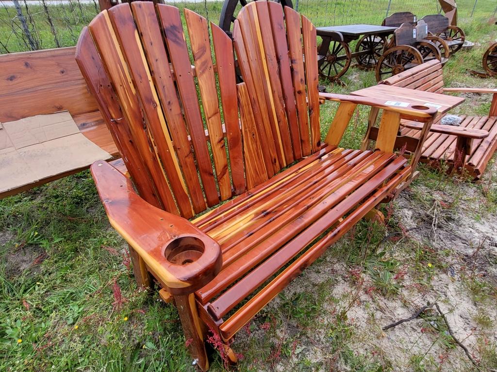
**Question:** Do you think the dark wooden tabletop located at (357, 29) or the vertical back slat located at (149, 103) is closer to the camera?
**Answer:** the vertical back slat

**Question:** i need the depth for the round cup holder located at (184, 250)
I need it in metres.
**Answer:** 0.744 m

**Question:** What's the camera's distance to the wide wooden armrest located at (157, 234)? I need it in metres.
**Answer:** 0.754 m

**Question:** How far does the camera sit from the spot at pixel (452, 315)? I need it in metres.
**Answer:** 1.364 m

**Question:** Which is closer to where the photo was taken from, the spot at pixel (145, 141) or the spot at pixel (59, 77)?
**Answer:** the spot at pixel (145, 141)

